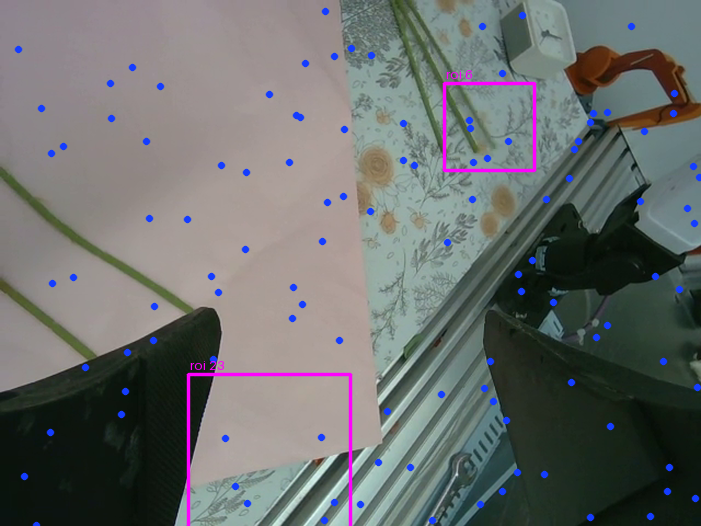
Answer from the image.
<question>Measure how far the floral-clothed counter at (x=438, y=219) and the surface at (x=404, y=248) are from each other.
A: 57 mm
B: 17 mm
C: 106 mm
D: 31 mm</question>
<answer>A</answer>
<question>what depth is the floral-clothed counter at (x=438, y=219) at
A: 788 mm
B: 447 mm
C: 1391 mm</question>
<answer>B</answer>
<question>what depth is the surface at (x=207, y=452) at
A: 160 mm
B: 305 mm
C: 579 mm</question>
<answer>B</answer>
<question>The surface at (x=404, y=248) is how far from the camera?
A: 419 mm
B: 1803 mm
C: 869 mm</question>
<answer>A</answer>
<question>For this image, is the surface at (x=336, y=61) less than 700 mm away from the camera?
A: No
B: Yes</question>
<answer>B</answer>
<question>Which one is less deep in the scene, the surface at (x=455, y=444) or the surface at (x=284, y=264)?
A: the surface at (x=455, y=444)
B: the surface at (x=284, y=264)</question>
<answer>B</answer>
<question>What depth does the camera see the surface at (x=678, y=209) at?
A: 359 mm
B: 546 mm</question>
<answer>A</answer>
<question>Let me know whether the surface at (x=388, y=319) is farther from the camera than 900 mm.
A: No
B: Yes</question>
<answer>A</answer>
